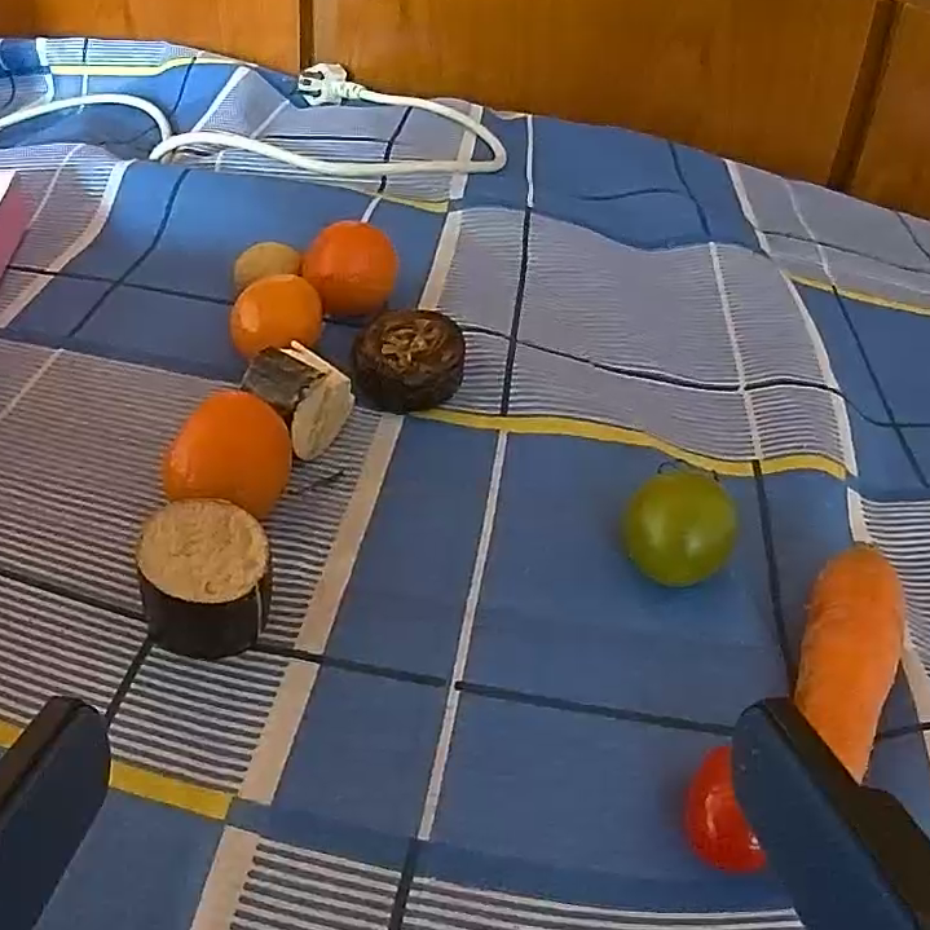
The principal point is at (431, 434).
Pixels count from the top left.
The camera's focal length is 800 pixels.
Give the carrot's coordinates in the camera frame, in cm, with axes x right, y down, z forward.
(11.8, 3.6, 18.9)
